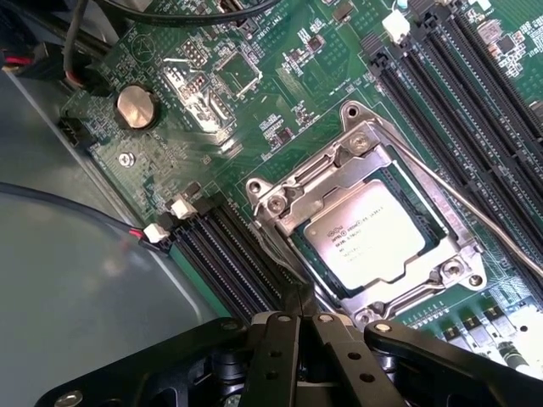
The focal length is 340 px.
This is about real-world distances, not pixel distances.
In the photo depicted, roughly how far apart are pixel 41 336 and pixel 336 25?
16.2cm

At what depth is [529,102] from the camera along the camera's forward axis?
132 millimetres

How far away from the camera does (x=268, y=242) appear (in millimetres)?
167

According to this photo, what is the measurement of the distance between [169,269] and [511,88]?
0.17 m

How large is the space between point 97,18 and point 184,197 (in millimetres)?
109

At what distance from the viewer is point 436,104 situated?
0.448 feet

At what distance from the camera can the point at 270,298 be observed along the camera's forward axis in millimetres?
173

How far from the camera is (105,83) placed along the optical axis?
165 mm

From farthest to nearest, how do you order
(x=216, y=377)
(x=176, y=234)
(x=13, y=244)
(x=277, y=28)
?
(x=176, y=234) → (x=277, y=28) → (x=13, y=244) → (x=216, y=377)

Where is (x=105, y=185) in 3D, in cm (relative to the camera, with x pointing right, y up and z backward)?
(-8.8, 1.2, -17.8)

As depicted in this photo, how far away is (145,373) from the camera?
0.247 feet

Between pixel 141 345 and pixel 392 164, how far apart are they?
0.13 metres

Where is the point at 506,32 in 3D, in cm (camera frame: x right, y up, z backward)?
(9.1, 6.8, -12.8)

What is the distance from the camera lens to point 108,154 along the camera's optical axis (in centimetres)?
17.7

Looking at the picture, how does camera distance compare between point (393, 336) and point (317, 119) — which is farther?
point (317, 119)

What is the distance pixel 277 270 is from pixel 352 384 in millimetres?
100

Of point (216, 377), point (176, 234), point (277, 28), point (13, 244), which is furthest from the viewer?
point (176, 234)

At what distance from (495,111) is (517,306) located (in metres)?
0.09

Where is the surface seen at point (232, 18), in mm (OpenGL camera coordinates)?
(-15, 73, -128)

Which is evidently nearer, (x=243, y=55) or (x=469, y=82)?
(x=469, y=82)

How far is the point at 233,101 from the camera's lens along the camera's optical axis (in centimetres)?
15.6

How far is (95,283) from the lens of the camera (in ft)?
0.46
